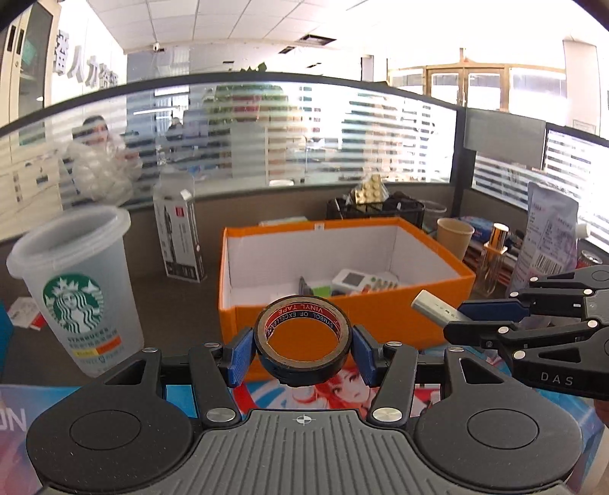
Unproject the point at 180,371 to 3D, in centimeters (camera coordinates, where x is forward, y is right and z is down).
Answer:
(8.7, -4.4, 3.8)

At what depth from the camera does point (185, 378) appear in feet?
0.289

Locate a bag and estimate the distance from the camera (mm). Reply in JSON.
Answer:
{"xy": [548, 240], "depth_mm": 298}

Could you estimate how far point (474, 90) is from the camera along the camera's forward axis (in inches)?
125.95

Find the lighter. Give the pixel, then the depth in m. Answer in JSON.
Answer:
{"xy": [434, 307], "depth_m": 0.197}

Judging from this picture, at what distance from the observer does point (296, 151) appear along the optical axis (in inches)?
19.71

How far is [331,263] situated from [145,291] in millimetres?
322

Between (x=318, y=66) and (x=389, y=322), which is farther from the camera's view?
(x=318, y=66)

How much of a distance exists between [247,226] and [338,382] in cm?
33.6

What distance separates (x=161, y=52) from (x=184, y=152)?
190.73 inches

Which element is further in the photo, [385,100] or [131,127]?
[385,100]

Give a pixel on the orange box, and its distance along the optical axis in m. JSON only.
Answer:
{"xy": [387, 317], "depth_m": 0.276}

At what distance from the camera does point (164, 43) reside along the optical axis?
10.081 feet

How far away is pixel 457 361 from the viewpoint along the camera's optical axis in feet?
0.272

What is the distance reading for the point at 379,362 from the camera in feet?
0.337

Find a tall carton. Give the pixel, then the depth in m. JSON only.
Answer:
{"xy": [179, 236], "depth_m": 0.423}

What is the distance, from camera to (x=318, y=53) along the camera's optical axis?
4.410 metres

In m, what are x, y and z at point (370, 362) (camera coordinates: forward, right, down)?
(0.105, 0.025, 0.039)

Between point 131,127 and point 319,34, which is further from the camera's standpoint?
point 319,34

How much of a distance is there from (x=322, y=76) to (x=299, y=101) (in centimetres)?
6.9

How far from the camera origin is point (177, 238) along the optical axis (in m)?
0.425
